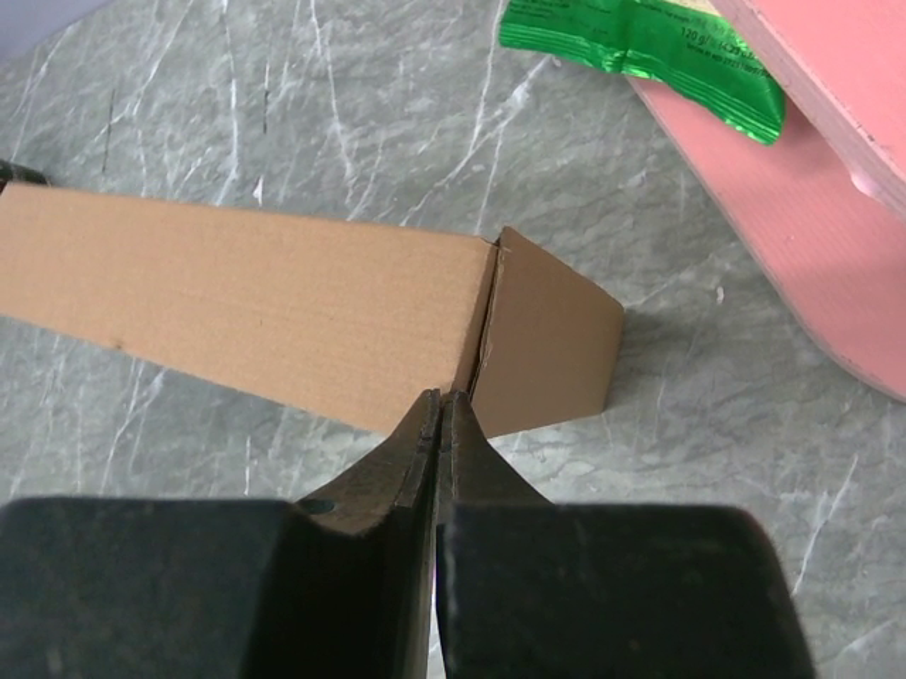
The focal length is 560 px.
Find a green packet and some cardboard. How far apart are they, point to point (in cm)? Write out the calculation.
Green packet: at (674, 43), depth ≈ 24.9 cm
Cardboard: at (334, 318), depth ≈ 17.1 cm
Offset in the image plane ≈ 18.5 cm
Depth offset = 24.9 - 17.1 = 7.8 cm
Straight-line distance = sqrt(offset in the image plane^2 + depth offset^2) = sqrt(18.5^2 + 7.8^2) = 20.1 cm
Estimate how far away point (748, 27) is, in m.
0.131
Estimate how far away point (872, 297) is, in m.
0.243
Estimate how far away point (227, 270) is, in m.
0.195
